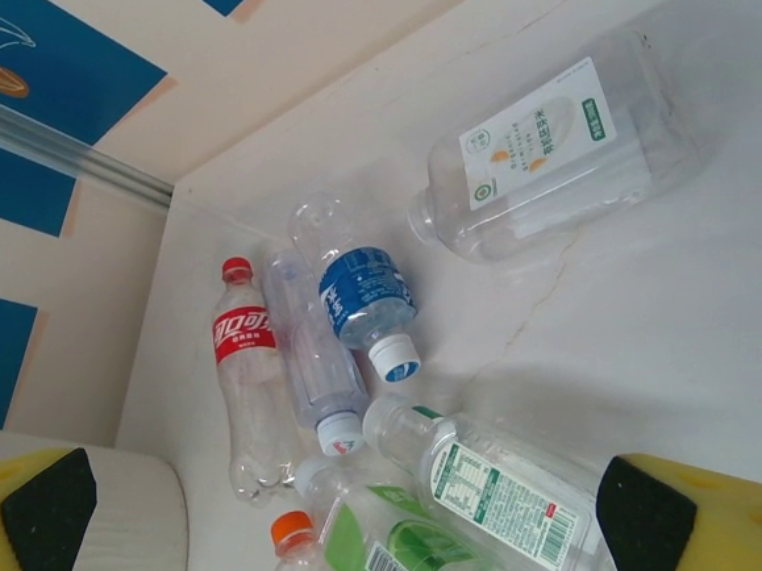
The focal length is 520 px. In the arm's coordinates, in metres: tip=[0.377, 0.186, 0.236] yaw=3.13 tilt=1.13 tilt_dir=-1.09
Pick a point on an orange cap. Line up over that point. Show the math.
Orange cap: pixel (295, 521)
Where the gripper would land: (686, 516)
Error right in the image ≈ -0.241 m
Error up in the image ≈ 0.002 m
Image right, in the arm's axes = (cos(yaw), sin(yaw)) = (cos(3.13), sin(3.13)) = (-1.000, 0.012)
Image up, in the arm's axes = (-sin(yaw), cos(yaw)) = (-0.012, -1.000)
Move = error right * image right + error up * image up = -0.241 * (-1.000, 0.012) + 0.002 * (-0.012, -1.000) = (0.241, -0.005) m
New position = tip + move = (0.377, 0.186) + (0.241, -0.005) = (0.618, 0.181) m
Length of the move = sqrt(0.241^2 + (-0.005)^2) = 0.241 m
Lined up to begin with (within 0.02 m)? 0.241 >= 0.02, so no
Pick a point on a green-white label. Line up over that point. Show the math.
Green-white label: pixel (529, 521)
Where the gripper would land: (686, 516)
Error right in the image ≈ -0.046 m
Error up in the image ≈ -0.003 m
Image right, in the arm's axes = (cos(yaw), sin(yaw)) = (cos(3.13), sin(3.13)) = (-1.000, 0.012)
Image up, in the arm's axes = (-sin(yaw), cos(yaw)) = (-0.012, -1.000)
Move = error right * image right + error up * image up = -0.046 * (-1.000, 0.012) + (-0.003) * (-0.012, -1.000) = (0.046, 0.002) m
New position = tip + move = (0.377, 0.186) + (0.046, 0.002) = (0.423, 0.188) m
Length of the move = sqrt(0.046^2 + 0.002^2) = 0.046 m
Lined up to begin with (within 0.02 m)? 0.046 >= 0.02, so no
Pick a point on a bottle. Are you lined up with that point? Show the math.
Bottle: pixel (328, 388)
Where the gripper would land: (686, 516)
Error right in the image ≈ -0.195 m
Error up in the image ≈ 0.089 m
Image right, in the arm's axes = (cos(yaw), sin(yaw)) = (cos(3.13), sin(3.13)) = (-1.000, 0.012)
Image up, in the arm's axes = (-sin(yaw), cos(yaw)) = (-0.012, -1.000)
Move = error right * image right + error up * image up = -0.195 * (-1.000, 0.012) + 0.089 * (-0.012, -1.000) = (0.194, -0.091) m
New position = tip + move = (0.377, 0.186) + (0.194, -0.091) = (0.571, 0.095) m
Length of the move = sqrt(0.194^2 + (-0.091)^2) = 0.214 m
Lined up (within 0.02 m)? 0.214 >= 0.02, so no
